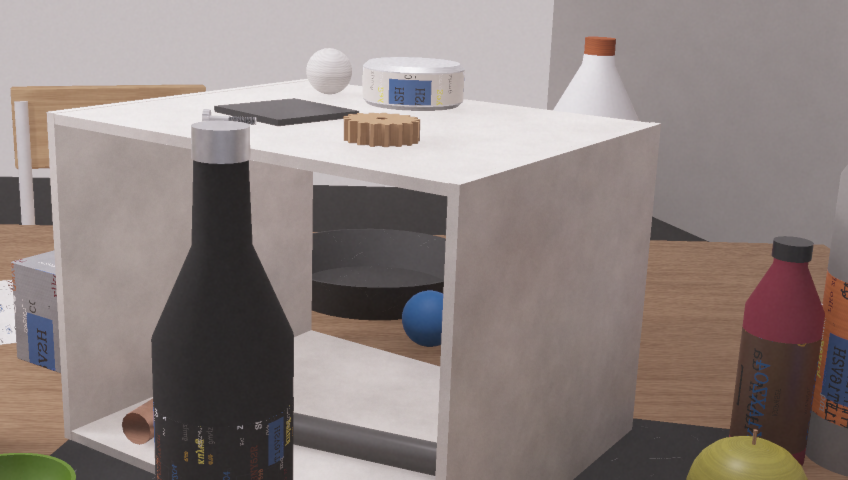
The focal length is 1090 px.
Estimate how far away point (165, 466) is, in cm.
58.1
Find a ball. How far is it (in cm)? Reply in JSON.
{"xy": [424, 318], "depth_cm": 107.2}
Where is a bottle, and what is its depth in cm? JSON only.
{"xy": [780, 351], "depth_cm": 83.8}
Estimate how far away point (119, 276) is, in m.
0.885
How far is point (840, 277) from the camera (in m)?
0.842
